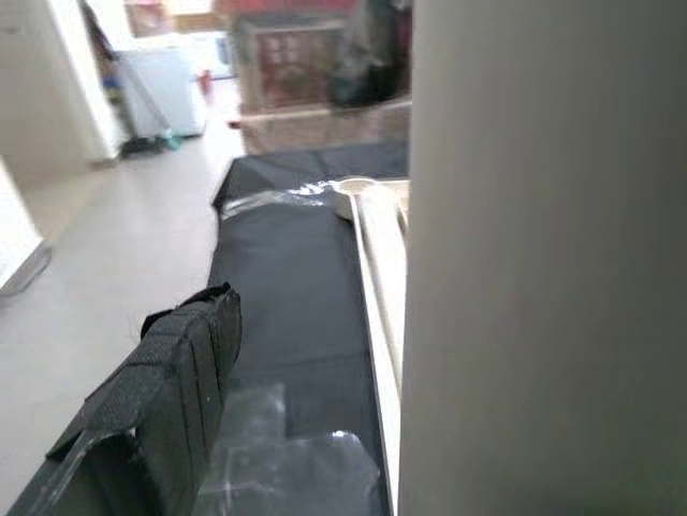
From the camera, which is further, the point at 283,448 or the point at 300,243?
the point at 300,243

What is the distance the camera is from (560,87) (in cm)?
6.2

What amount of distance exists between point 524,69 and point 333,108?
1.084 metres

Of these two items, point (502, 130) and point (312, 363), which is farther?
point (312, 363)

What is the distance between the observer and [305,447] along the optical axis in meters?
0.270

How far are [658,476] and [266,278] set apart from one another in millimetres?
401

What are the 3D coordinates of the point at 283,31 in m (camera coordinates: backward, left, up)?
(-1.010, 0.137, 0.518)

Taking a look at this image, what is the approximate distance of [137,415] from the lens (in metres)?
0.061

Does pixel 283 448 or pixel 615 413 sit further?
pixel 283 448

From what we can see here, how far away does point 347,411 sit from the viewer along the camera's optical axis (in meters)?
0.291

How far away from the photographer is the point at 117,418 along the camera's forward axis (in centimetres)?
6.0

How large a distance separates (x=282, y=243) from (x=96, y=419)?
437 millimetres

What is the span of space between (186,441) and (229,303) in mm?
33

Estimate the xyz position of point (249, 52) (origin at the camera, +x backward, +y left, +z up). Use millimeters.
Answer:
(-1033, 222, 480)

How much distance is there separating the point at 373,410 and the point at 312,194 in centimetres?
37.2

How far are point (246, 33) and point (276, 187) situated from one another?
0.581 m

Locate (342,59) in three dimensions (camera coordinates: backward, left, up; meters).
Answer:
(-1.055, -0.002, 0.471)

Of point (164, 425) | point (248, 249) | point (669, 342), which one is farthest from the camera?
point (248, 249)

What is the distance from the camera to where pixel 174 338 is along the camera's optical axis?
3.08 inches

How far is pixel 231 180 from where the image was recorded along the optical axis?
680mm

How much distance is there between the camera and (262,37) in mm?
1011

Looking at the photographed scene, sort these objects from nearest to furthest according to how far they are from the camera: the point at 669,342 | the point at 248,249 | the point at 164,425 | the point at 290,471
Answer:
the point at 669,342 < the point at 164,425 < the point at 290,471 < the point at 248,249

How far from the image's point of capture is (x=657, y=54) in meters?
0.055
